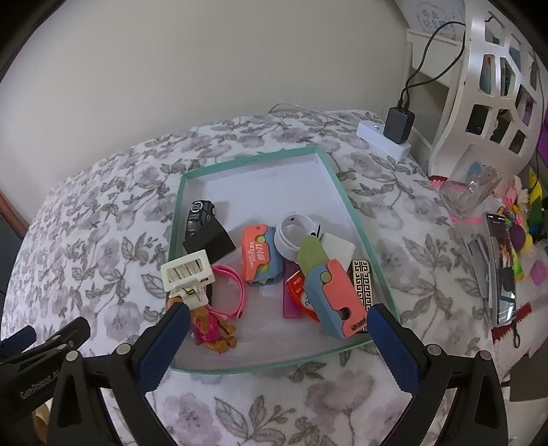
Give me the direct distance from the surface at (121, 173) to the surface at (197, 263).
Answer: ~0.433 m
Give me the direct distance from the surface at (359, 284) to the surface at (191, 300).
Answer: ~0.171 m
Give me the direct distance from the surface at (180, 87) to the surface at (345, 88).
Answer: ~0.434 m
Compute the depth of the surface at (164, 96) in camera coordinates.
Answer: ~0.453 m
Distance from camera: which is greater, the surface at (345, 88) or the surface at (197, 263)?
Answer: the surface at (345, 88)
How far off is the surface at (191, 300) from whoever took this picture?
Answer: ~0.180 m
